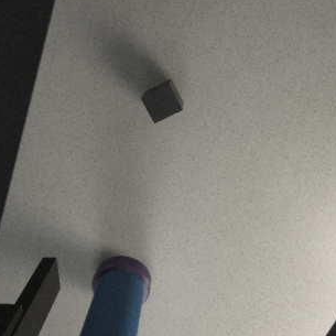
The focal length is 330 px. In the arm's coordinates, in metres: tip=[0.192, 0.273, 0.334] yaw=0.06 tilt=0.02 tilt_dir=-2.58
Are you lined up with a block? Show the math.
Block: at (162, 100)
Where the gripper would land: (194, 93)
Offset right in the picture ≈ -0.038 m
Offset up in the picture ≈ -0.001 m
Picture right, in the arm's axes = (cos(yaw), sin(yaw)) = (cos(0.06), sin(0.06)) = (0.998, 0.060)
Picture up, in the arm's axes = (-sin(yaw), cos(yaw)) = (-0.060, 0.998)
Move = offset right × picture right + offset up × picture up = -0.038 × (0.998, 0.060) + (-0.001) × (-0.060, 0.998) = (-0.038, -0.003) m
Goal = tip + move = (0.192, 0.273) + (-0.038, -0.003) = (0.154, 0.270) m
Distance to move = √((-0.038)² + (-0.003)²) = 0.038 m
Lined up (within 0.02 m)? 0.038 ≥ 0.02, so no
